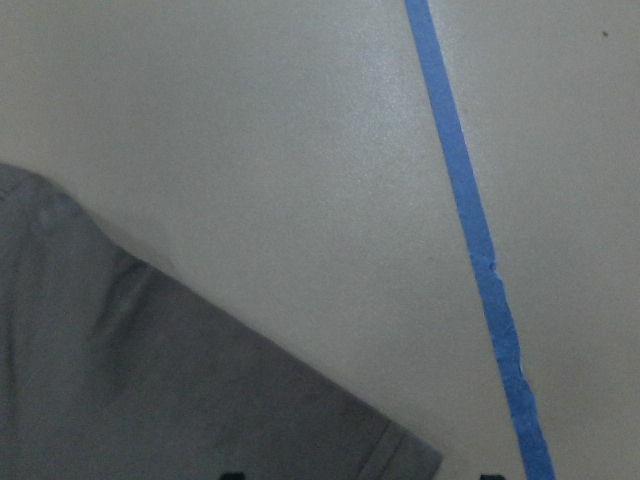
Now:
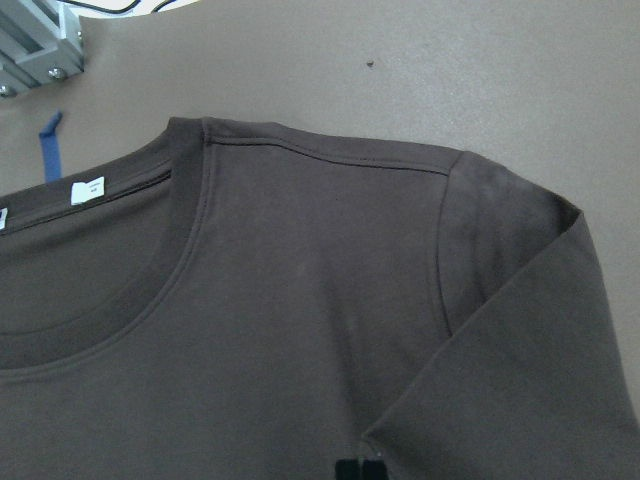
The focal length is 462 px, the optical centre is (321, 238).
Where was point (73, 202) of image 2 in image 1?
out of view
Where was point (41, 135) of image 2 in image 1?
out of view
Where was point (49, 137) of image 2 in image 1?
out of view
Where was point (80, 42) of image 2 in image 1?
out of view
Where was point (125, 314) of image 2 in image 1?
out of view
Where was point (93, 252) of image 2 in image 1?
out of view
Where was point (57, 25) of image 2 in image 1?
out of view
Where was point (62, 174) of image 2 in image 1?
out of view
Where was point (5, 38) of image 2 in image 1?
out of view
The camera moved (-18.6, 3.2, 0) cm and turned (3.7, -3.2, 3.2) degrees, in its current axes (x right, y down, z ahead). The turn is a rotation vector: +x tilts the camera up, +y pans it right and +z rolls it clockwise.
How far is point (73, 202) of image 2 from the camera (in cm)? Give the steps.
Match in image 1: out of view, so can't triangulate
Depth by eye ~ 25.0 cm
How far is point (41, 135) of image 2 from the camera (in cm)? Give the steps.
Match in image 1: out of view, so can't triangulate
Depth by eye ~ 26.6 cm
